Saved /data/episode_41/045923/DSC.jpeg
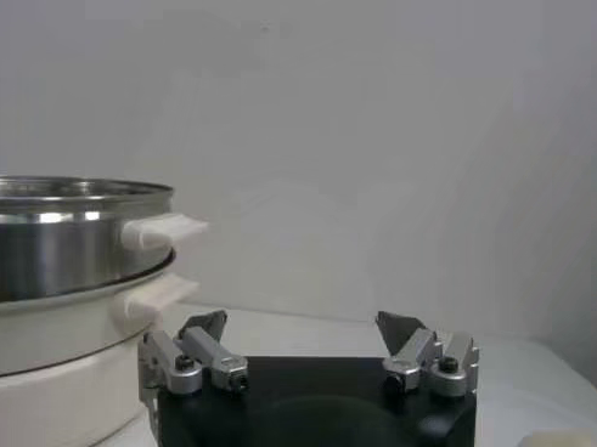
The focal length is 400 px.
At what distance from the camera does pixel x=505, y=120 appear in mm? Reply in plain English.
It's about 600 mm away.
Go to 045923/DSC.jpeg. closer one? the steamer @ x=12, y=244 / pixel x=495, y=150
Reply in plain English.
The steamer @ x=12, y=244 is nearer.
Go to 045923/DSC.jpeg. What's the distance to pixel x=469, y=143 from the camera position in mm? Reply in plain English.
610 mm from the camera.
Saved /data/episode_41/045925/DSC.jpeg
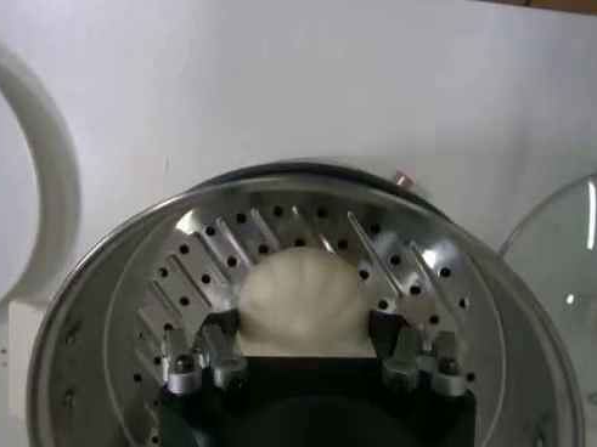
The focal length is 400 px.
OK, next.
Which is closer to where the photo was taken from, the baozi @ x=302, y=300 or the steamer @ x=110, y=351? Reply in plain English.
That's the baozi.
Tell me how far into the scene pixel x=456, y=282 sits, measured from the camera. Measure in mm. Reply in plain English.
Pixel x=456, y=282 sits about 262 mm away.
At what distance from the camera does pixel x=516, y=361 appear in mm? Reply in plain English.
About 257 mm.
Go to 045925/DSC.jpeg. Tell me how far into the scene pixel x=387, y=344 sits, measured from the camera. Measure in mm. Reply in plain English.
199 mm, roughly.
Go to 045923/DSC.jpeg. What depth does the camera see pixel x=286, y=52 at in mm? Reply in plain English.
Around 627 mm.
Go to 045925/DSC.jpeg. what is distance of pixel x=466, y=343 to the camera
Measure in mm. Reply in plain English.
I'd estimate 270 mm.
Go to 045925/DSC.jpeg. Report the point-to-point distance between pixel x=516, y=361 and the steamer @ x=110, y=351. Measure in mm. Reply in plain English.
Close to 272 mm.
